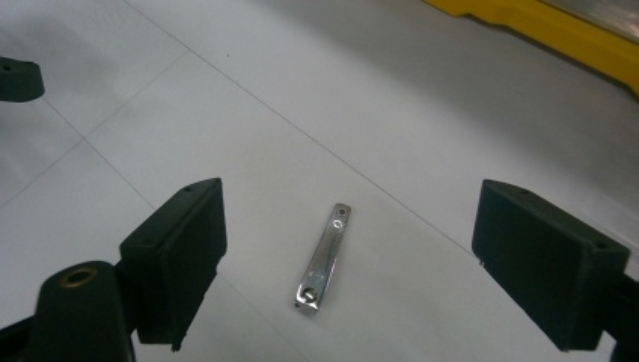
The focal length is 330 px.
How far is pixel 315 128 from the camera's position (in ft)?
0.666

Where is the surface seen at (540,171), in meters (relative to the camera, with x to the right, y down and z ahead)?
(0.124, -0.005, 0.183)

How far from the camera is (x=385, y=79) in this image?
21.3 cm

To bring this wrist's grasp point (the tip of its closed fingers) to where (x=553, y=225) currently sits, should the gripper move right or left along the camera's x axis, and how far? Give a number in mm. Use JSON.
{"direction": "right", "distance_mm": 42}

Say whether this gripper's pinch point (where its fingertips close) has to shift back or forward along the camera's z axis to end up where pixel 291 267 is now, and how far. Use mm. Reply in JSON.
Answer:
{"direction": "forward", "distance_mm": 61}

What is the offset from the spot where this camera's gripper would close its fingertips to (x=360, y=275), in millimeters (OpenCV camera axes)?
(13, 43, 57)

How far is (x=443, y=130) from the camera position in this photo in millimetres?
196

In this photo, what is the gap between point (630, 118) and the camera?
0.190 m

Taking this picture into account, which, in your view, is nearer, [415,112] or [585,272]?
[585,272]

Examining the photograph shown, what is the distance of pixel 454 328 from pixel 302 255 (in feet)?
0.272

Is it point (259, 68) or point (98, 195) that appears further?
point (259, 68)

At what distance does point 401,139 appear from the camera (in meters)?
0.196

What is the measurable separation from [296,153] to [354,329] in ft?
0.335

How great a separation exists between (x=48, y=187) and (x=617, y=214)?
0.324 metres

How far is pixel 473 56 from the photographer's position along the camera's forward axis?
21.4cm

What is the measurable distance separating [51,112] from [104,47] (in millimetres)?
60

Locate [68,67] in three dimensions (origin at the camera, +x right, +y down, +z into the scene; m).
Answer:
(-0.180, -0.082, 0.234)

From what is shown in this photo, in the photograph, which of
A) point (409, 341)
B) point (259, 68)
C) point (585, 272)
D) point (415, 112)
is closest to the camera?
point (585, 272)

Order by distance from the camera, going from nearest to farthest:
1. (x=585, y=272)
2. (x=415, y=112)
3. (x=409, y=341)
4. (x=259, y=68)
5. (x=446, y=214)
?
(x=585, y=272)
(x=409, y=341)
(x=446, y=214)
(x=415, y=112)
(x=259, y=68)

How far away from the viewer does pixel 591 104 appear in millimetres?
195

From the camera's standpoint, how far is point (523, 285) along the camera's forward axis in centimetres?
7.9

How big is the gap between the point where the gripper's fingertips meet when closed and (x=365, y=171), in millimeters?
81

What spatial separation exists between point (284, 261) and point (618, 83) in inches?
8.92

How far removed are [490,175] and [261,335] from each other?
150 mm

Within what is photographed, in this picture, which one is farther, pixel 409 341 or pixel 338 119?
pixel 338 119

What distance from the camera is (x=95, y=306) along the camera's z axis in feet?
0.177

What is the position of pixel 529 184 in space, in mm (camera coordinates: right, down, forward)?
(117, 2, 180)
